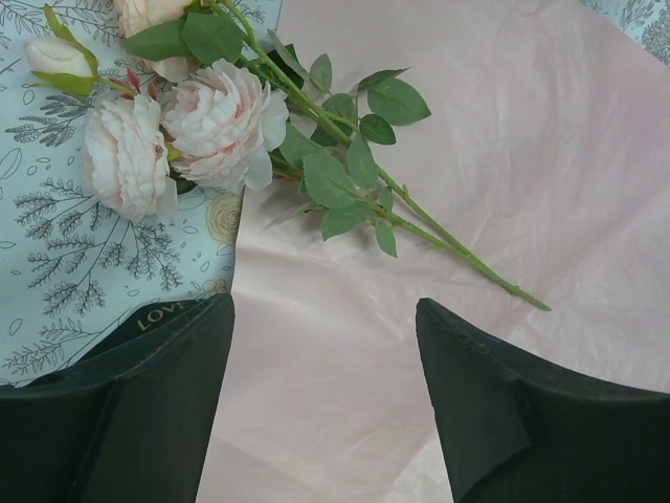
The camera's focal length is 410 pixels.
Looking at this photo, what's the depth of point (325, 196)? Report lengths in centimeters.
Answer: 26.7 cm
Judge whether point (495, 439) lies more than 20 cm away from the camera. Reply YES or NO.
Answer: NO
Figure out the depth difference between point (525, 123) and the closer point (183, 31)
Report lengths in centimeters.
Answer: 17.5 cm
